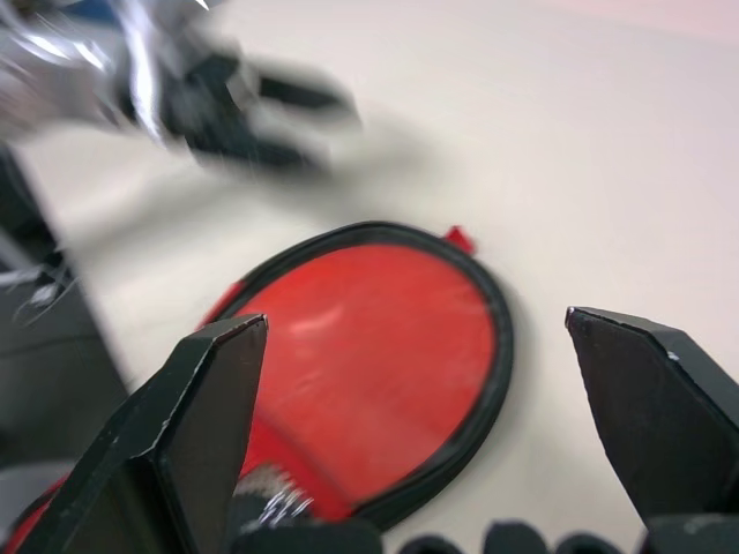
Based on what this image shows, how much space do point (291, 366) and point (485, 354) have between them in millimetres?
104

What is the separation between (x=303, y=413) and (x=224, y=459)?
163mm

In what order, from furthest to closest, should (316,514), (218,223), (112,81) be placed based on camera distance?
1. (218,223)
2. (112,81)
3. (316,514)

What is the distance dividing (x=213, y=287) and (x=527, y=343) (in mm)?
208

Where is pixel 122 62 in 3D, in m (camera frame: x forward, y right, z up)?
(0.265, -0.142, 0.126)

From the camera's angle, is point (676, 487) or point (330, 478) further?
point (330, 478)

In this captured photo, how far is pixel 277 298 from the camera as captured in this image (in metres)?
0.283

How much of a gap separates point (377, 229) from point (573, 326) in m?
0.212

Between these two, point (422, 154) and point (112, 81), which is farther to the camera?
point (422, 154)

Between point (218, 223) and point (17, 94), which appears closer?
point (17, 94)

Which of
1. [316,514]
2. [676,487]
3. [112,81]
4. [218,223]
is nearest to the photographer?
[676,487]

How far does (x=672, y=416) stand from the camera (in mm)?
69

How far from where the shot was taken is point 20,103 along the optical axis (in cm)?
27.8

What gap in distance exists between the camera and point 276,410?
0.235 meters

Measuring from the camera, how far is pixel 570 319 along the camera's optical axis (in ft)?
0.331

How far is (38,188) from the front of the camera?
42.5 cm

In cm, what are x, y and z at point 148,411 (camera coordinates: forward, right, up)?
(6.2, -3.0, -1.8)

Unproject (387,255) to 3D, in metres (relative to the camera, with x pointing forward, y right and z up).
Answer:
(0.291, 0.014, 0.013)

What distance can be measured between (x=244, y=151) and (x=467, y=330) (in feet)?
0.554

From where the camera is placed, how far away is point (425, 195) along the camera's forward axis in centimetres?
34.1

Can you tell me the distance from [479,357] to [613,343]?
0.513 feet

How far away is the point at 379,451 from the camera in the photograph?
8.49 inches

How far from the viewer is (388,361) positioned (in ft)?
0.805
